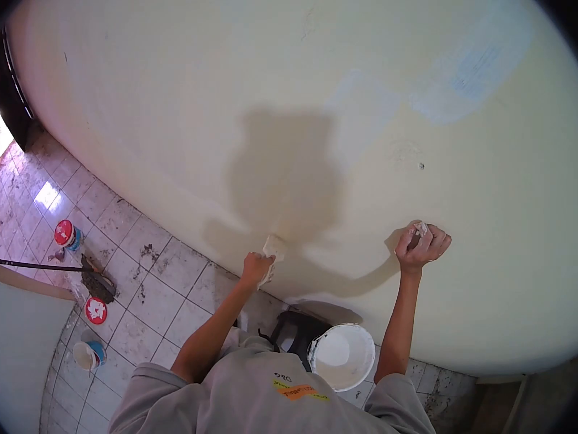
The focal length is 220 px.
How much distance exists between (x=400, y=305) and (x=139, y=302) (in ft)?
4.700

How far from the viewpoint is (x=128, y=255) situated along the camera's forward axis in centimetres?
118.5

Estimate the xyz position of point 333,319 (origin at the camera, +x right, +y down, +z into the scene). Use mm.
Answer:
(273, 606, 1208)

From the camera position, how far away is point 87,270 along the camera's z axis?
1033mm

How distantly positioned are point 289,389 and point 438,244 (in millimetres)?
319

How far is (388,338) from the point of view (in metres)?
0.373

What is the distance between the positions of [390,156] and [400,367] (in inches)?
15.08

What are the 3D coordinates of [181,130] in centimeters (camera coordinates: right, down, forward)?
(-22.5, -18.5, 40.2)

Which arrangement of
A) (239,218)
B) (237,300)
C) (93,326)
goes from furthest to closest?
(93,326) → (239,218) → (237,300)

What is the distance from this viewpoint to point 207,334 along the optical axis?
0.354 metres

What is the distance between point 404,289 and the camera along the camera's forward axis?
37.9 cm

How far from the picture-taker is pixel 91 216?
1.192m

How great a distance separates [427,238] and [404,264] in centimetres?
8.4

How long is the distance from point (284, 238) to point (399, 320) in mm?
369

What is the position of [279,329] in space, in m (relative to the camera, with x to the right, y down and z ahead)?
(-0.049, 0.652, 1.170)

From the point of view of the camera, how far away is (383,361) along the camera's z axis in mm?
354

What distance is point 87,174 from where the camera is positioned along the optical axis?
1.324 m

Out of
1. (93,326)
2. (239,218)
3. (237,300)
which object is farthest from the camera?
(93,326)

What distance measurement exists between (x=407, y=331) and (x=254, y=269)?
350 millimetres

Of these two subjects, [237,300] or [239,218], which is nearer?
[237,300]

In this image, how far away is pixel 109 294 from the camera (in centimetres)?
103.4

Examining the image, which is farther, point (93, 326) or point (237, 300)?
point (93, 326)
